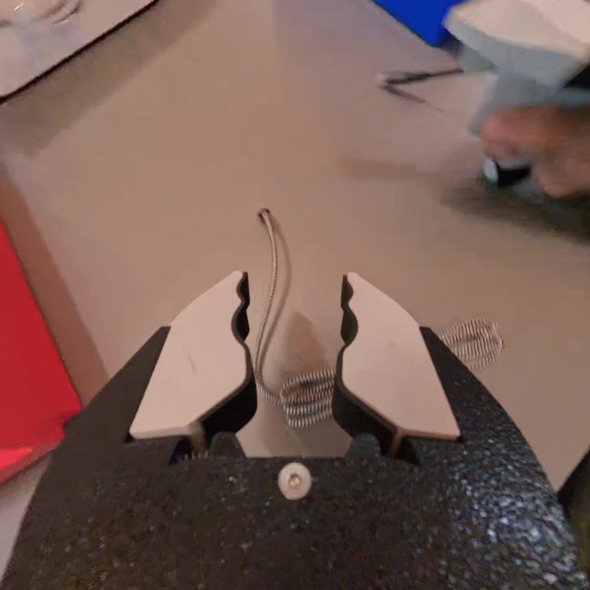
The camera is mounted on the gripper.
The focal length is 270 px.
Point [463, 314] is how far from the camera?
approx. 20.9 cm

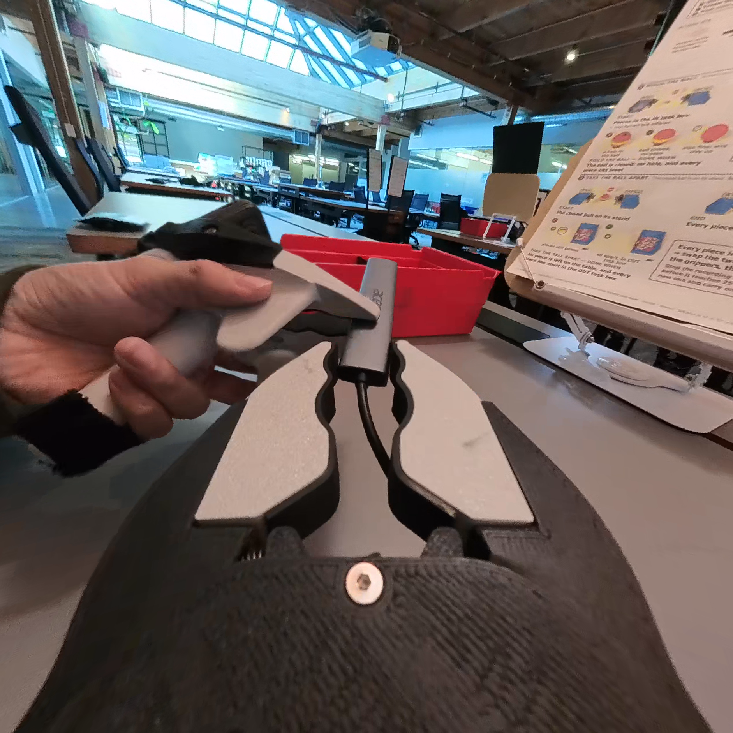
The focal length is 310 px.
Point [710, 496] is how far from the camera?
approx. 25.5 cm

